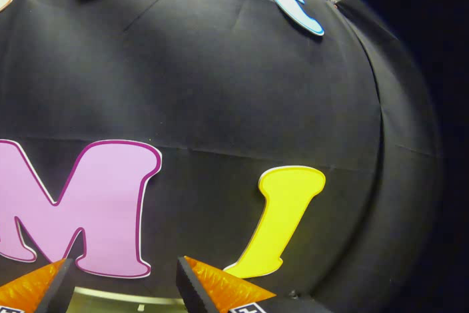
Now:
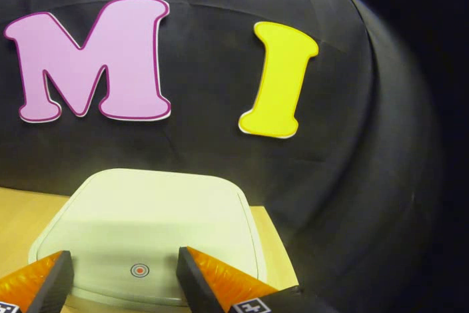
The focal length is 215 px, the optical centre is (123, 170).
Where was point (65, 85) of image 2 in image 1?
[39, 237]
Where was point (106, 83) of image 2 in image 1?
[82, 243]
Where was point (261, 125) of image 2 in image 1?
[244, 270]
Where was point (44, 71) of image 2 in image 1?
[16, 218]
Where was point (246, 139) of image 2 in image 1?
hidden
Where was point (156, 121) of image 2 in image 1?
[134, 278]
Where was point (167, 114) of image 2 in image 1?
[146, 274]
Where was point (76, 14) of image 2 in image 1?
[49, 156]
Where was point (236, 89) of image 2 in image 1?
[224, 247]
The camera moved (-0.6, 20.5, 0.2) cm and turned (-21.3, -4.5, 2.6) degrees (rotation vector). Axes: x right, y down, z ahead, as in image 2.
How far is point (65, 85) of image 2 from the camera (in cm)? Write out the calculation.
In image 1: (39, 237)
Lens distortion: too large to triangulate
Estimated depth ≈ 41.1 cm
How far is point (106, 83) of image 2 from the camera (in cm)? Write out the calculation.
In image 1: (82, 243)
Lens distortion: too large to triangulate
Estimated depth ≈ 39.8 cm
